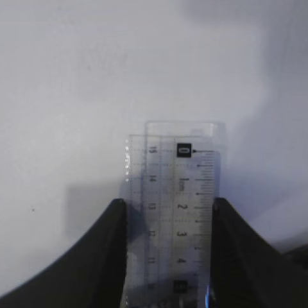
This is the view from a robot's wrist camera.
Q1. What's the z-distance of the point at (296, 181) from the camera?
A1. ~4.7 in

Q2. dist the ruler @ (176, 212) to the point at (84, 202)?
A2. ~1.4 in

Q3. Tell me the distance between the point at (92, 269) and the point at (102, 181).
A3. ~2.1 in

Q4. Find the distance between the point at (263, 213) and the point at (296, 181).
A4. ~0.7 in

